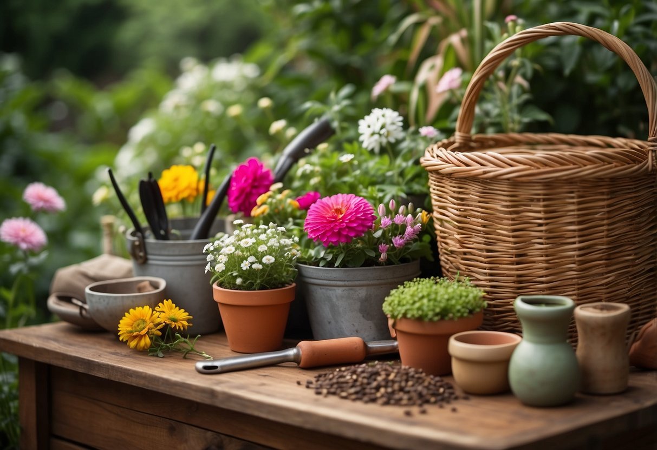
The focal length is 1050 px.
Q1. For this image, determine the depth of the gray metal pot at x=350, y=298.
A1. The camera is 1.40 m from the gray metal pot at x=350, y=298.

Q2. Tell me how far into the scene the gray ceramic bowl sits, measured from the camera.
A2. It's about 1.45 m away.

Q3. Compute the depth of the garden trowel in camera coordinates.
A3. Roughly 1.35 m from the viewpoint.

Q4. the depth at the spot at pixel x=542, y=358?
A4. Maybe 1.19 m.

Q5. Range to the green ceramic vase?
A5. Its depth is about 1.20 m.

